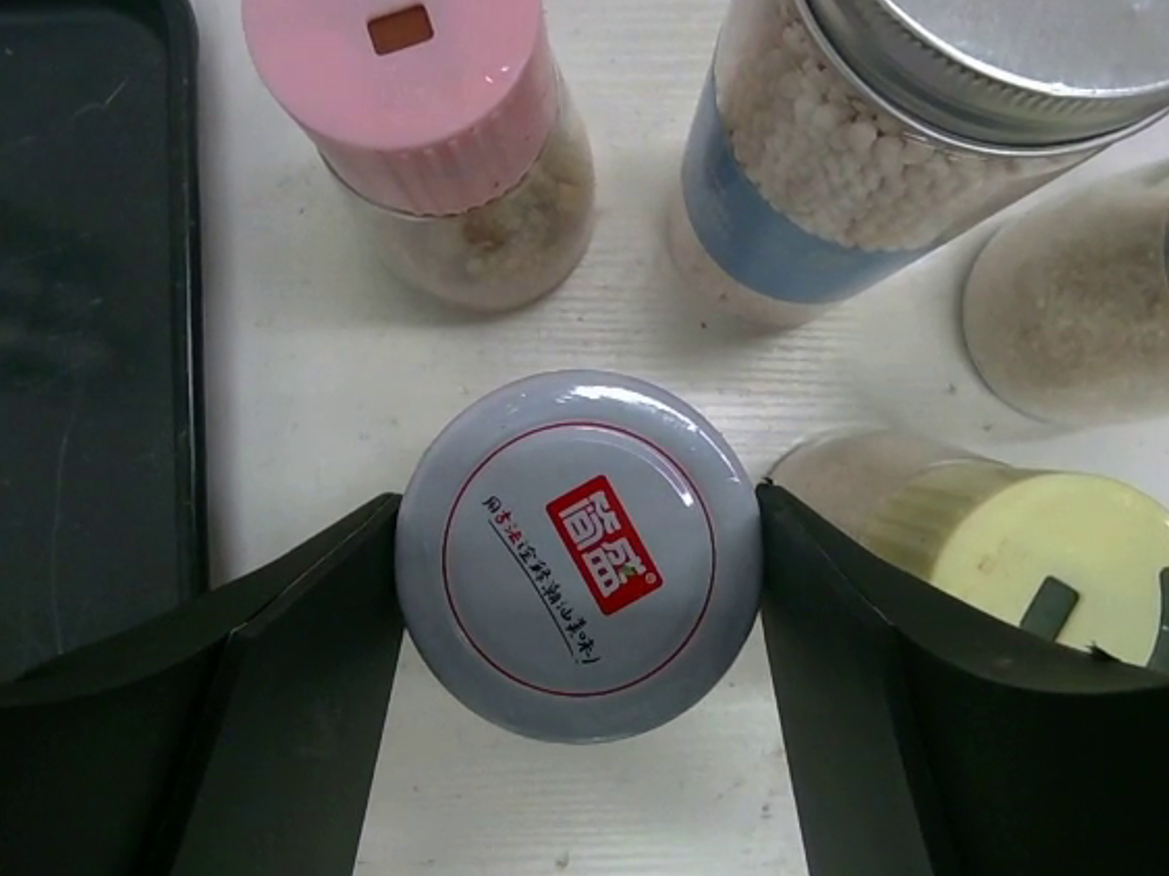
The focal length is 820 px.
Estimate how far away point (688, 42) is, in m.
0.236
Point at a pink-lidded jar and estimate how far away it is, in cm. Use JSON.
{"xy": [391, 11], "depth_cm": 12.5}
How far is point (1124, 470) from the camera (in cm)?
23.2
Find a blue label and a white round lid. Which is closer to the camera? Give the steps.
Blue label: at (760, 250), depth ≈ 16.2 cm
White round lid: at (580, 542), depth ≈ 12.3 cm
Comparison: 12.3 < 16.2
Closer to the camera: white round lid
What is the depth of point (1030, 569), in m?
0.123
